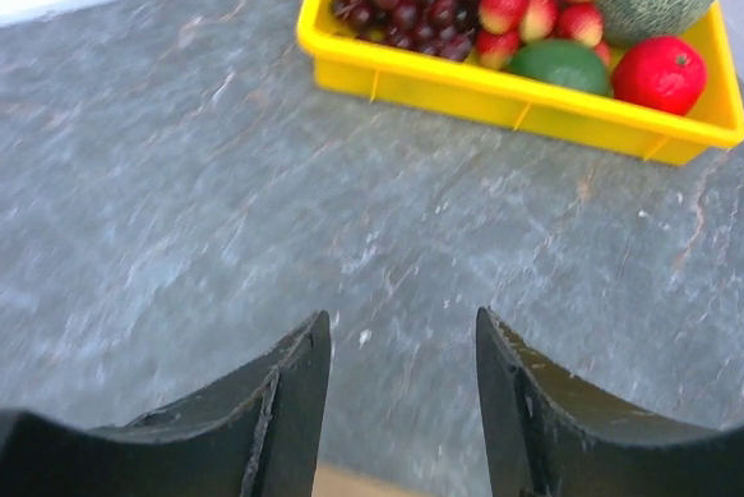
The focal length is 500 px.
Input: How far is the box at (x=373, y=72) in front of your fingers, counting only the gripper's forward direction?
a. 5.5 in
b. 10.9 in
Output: b.
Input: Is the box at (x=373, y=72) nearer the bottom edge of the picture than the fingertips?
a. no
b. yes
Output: a.
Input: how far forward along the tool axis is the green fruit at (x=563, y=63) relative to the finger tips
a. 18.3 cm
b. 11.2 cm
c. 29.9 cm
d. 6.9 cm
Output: c.
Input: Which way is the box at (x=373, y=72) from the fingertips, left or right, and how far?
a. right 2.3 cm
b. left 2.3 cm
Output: b.
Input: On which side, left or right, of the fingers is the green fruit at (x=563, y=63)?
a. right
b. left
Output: a.
